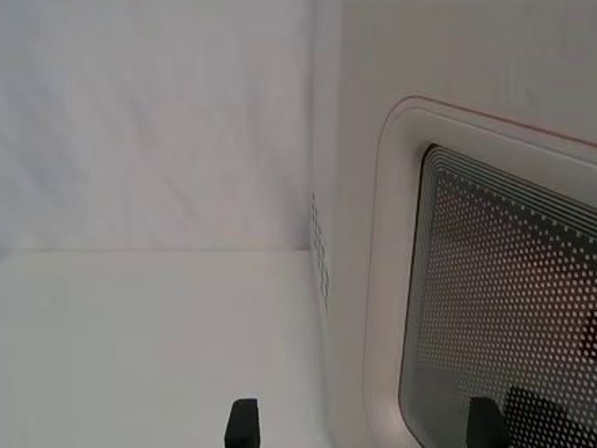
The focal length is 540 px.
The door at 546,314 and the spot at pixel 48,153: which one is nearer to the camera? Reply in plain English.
Of the spot at pixel 48,153 and the door at 546,314, the one nearer the lens is the door at 546,314.
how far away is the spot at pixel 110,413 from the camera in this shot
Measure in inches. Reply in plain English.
Relative to the camera, the spot at pixel 110,413 sits at a depth of 13.9 inches.
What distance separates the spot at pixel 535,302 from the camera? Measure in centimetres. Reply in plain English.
From the lens, the spot at pixel 535,302 is about 15.9 centimetres away.
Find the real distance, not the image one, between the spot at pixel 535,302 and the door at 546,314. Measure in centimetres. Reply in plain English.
A straight line from the spot at pixel 535,302 to the door at 546,314 would be 0.5 centimetres long.
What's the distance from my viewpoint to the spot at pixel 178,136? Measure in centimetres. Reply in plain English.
The spot at pixel 178,136 appears at a camera distance of 53.8 centimetres.
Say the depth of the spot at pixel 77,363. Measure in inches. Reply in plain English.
The spot at pixel 77,363 has a depth from the camera of 15.7 inches.
